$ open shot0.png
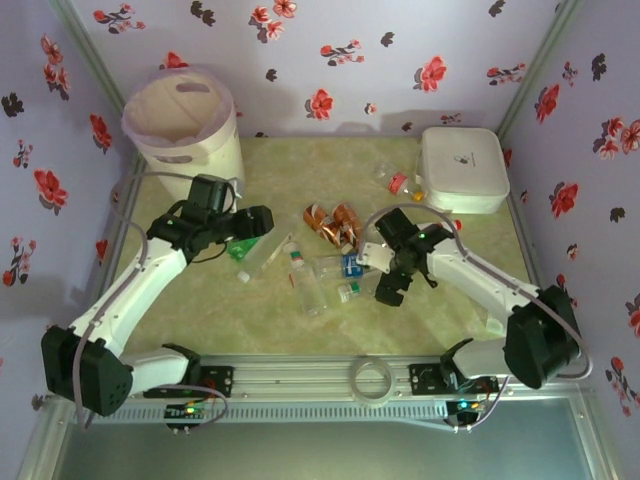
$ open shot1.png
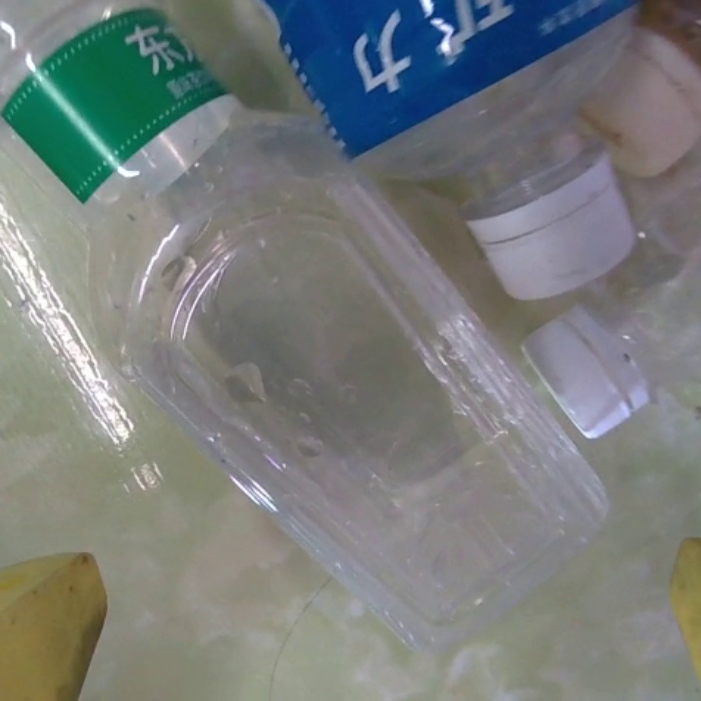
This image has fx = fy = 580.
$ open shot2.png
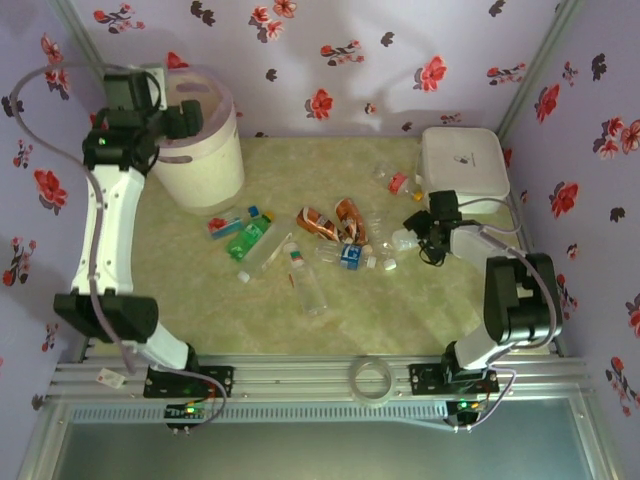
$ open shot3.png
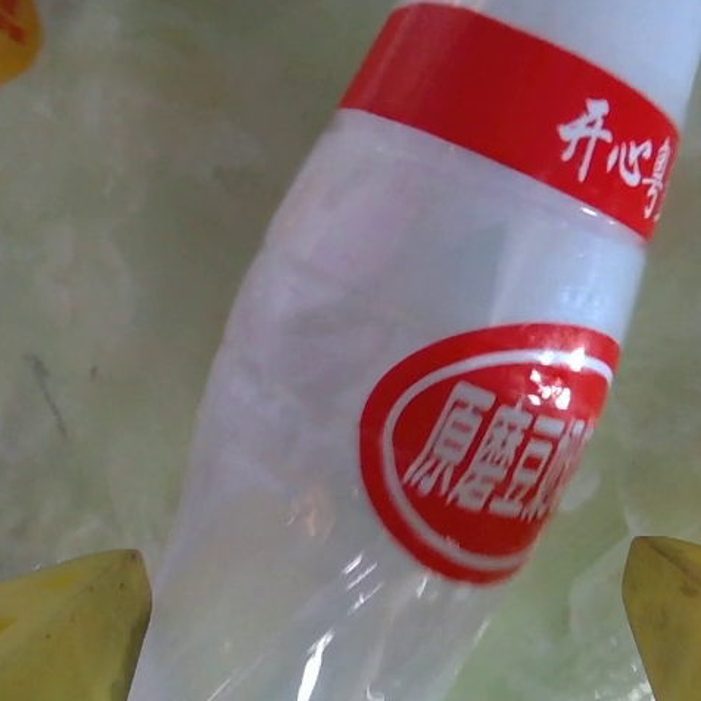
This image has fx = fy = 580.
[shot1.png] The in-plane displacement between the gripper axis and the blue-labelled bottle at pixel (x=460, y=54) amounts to 1.1 cm right and 7.6 cm up.
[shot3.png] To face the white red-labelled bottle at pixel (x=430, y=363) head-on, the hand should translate 0.5 cm right and 4.3 cm up.
